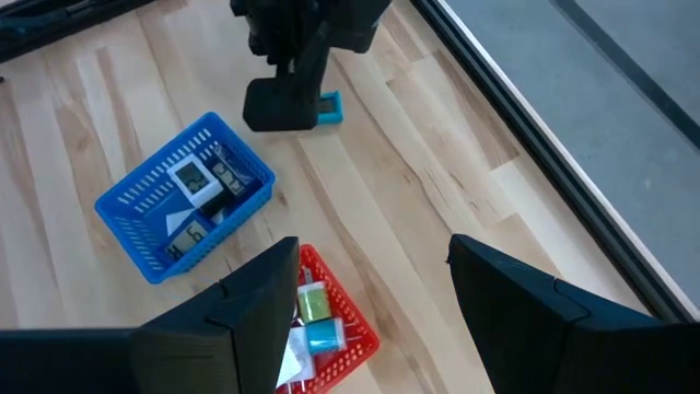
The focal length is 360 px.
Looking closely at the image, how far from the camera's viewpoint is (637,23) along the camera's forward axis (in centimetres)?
156.8

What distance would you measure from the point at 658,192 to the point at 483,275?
1.669m

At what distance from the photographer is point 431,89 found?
0.449 meters

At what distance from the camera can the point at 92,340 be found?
3.4cm

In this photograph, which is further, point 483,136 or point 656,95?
point 656,95

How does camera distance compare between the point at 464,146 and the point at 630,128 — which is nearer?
the point at 464,146

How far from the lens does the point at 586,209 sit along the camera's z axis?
1.234ft

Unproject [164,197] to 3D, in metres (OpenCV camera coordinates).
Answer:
(-0.213, 0.000, 0.408)

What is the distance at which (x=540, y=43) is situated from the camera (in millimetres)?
1558

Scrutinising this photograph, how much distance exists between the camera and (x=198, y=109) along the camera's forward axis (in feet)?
1.483

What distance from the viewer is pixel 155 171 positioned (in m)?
0.380

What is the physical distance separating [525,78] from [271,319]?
1.705 m

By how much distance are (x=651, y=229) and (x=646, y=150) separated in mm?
322

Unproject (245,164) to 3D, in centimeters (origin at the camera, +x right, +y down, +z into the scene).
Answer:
(-11.6, -3.6, 39.7)

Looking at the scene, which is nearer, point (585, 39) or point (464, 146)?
point (464, 146)

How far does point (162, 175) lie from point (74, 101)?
201 mm

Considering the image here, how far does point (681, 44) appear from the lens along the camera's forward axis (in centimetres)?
151.9
